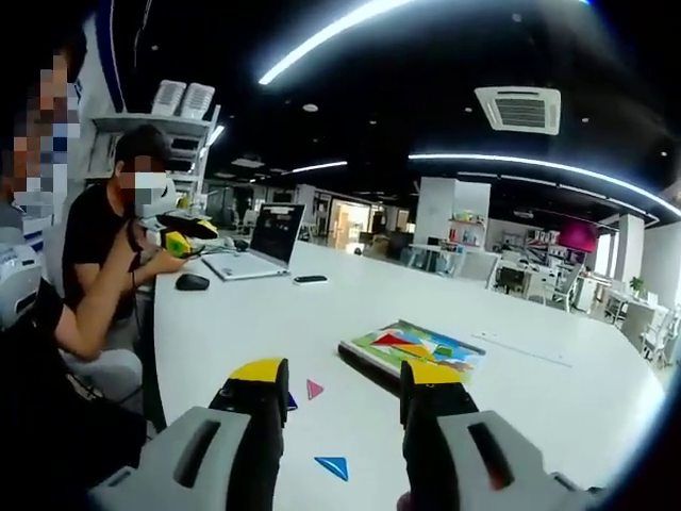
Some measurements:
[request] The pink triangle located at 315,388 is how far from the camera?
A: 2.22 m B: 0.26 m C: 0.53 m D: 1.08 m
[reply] B
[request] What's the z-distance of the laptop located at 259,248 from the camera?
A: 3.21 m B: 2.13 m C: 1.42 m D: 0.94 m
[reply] D
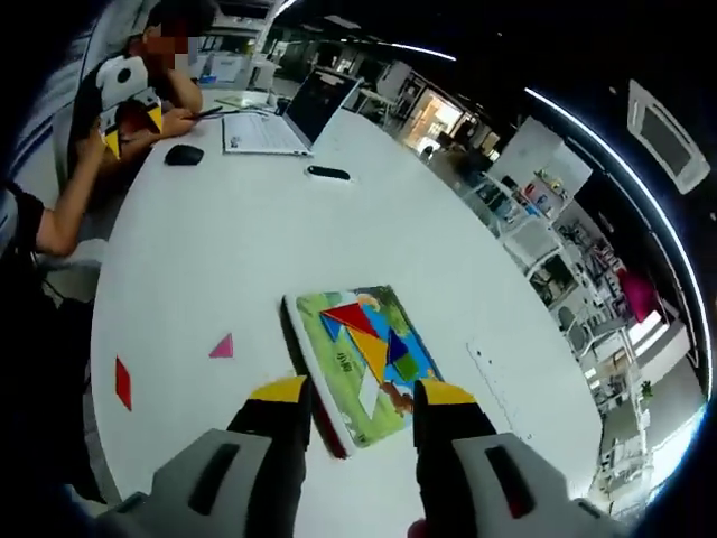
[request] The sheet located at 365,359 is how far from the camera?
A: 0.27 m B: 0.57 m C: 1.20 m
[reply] A
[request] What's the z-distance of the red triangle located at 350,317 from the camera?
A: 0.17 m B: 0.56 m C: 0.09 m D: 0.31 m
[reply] D
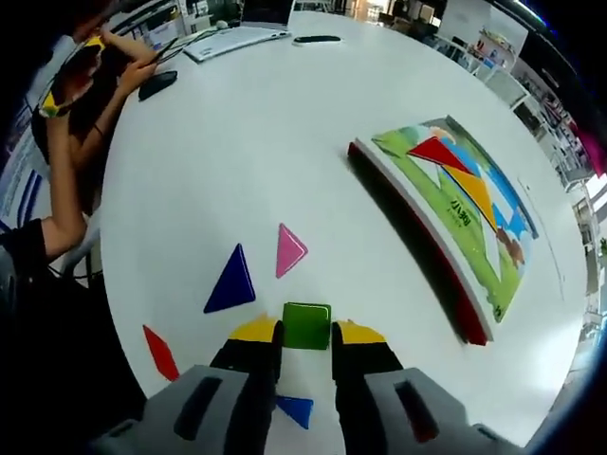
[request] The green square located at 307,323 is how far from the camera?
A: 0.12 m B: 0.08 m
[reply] A
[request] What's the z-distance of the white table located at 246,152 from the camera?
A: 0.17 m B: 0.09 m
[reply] A
